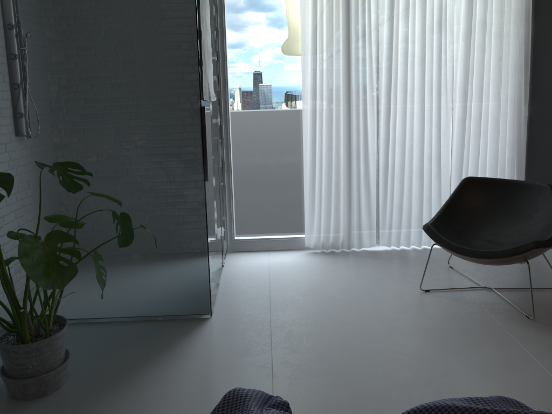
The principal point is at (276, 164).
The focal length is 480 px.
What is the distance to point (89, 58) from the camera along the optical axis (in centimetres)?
265

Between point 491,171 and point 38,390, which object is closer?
point 38,390

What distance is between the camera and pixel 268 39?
12.7 ft

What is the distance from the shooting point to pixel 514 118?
386cm

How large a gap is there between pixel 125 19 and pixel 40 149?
2.91 ft

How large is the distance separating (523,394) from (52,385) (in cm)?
211

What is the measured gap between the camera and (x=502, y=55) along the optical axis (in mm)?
3768

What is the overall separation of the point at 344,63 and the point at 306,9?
20.2 inches

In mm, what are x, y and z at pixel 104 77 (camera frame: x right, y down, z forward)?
(-961, -485, 2664)

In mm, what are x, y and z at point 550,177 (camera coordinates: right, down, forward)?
(2084, 95, 3613)

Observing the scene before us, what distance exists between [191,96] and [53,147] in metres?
0.84

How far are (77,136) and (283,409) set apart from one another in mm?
2056

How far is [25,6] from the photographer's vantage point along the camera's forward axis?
260cm

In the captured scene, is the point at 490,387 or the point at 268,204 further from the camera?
the point at 268,204

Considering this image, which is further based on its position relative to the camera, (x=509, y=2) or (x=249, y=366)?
(x=509, y=2)

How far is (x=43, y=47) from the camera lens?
2.63m

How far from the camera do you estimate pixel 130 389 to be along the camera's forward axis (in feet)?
7.21

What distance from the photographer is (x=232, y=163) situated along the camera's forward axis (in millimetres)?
4018

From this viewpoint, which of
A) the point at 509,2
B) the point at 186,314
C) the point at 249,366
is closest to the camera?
the point at 249,366

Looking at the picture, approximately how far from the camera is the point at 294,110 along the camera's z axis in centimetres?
397

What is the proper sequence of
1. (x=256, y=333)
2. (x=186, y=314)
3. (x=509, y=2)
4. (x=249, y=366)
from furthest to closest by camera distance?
(x=509, y=2), (x=186, y=314), (x=256, y=333), (x=249, y=366)

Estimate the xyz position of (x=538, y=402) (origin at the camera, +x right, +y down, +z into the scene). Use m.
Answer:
(1.11, 1.01, 2.02)

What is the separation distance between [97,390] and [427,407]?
66.1 inches
